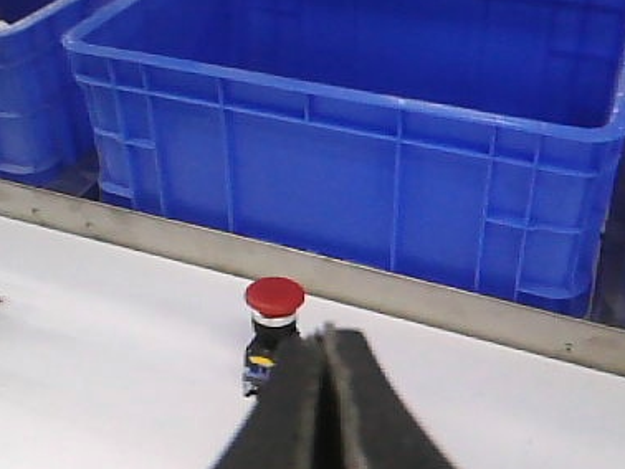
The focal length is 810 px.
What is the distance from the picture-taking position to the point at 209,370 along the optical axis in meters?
0.569

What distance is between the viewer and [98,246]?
70.7 centimetres

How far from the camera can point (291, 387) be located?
0.318 feet

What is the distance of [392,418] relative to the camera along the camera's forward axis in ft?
0.295

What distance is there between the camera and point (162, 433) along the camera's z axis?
1.686ft

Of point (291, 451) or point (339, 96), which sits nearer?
point (291, 451)

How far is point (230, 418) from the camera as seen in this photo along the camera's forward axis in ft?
1.734

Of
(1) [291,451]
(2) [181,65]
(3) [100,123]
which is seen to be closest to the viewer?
(1) [291,451]

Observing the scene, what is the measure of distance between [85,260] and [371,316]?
245mm

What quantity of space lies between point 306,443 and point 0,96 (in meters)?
0.667

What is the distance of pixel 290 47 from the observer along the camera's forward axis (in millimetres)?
890

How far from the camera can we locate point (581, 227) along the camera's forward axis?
551 mm

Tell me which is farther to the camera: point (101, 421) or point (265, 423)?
point (101, 421)

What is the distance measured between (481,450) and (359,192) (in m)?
0.197

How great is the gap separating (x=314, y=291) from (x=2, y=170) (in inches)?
12.24

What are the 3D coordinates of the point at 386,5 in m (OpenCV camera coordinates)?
(0.076, -0.236, 0.826)

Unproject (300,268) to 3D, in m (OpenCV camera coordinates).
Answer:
(-0.010, 0.027, 0.649)

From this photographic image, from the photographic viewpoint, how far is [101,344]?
589 millimetres

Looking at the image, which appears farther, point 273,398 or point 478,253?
point 478,253

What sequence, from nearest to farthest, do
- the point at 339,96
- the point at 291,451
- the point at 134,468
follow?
1. the point at 291,451
2. the point at 134,468
3. the point at 339,96

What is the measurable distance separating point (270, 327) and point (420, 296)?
14.9 cm

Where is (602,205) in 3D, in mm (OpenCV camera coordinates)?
(198, -20, 559)

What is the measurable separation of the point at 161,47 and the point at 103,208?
6.50 inches
